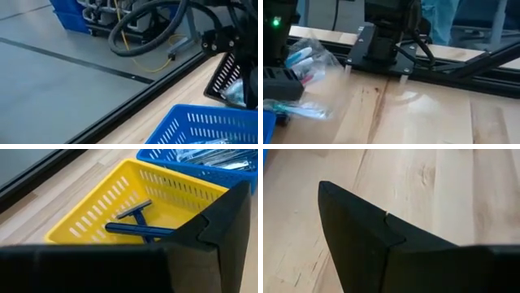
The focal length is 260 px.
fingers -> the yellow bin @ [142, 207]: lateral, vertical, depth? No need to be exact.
I'd say 151mm left, 115mm down and 171mm forward.
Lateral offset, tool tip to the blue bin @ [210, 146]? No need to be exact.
For the blue bin @ [210, 146]: 85mm left.
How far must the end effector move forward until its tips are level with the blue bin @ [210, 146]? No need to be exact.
Something like 255mm.
